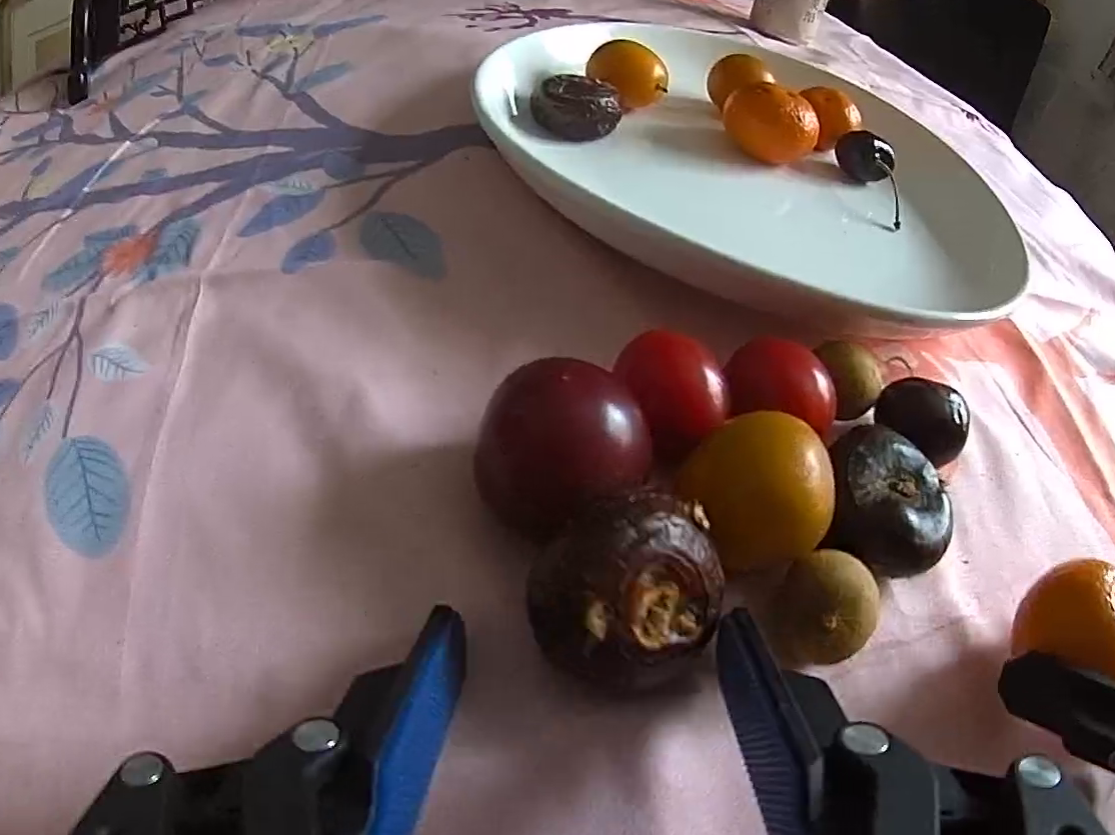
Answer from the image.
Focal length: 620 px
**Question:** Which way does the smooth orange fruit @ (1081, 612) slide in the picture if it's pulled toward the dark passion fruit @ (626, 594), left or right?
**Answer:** left

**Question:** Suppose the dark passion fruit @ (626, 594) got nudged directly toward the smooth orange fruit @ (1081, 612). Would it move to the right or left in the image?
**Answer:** right

